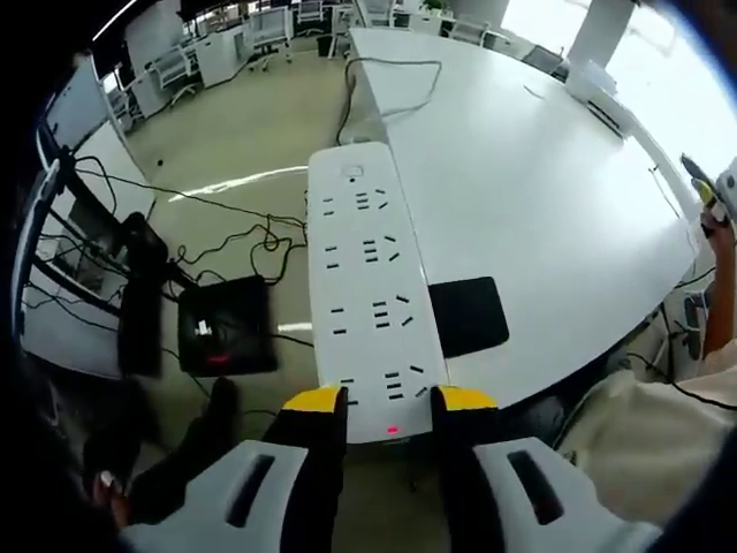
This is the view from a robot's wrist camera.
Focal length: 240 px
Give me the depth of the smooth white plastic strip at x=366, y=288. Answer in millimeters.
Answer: About 146 millimeters.
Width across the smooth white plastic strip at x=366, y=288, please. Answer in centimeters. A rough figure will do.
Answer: About 7 centimeters.
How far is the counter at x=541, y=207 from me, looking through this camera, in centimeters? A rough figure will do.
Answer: About 21 centimeters.
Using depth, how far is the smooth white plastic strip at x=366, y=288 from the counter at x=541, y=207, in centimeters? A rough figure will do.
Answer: About 21 centimeters.
